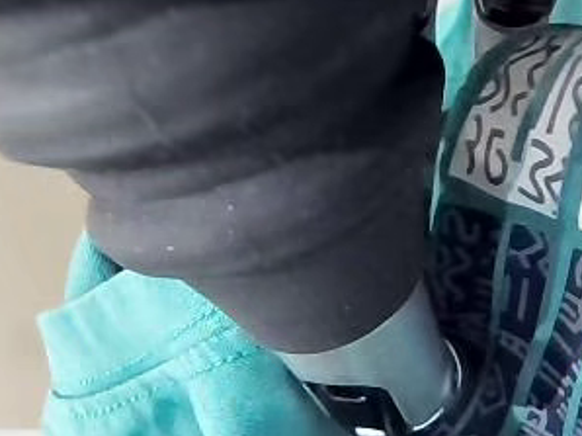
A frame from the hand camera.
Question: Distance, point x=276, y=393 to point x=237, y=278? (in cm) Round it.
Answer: ~3 cm

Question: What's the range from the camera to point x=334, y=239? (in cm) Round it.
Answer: ~7 cm

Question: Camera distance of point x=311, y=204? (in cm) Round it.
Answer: ~7 cm

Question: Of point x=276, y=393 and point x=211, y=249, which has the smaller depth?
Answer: point x=211, y=249

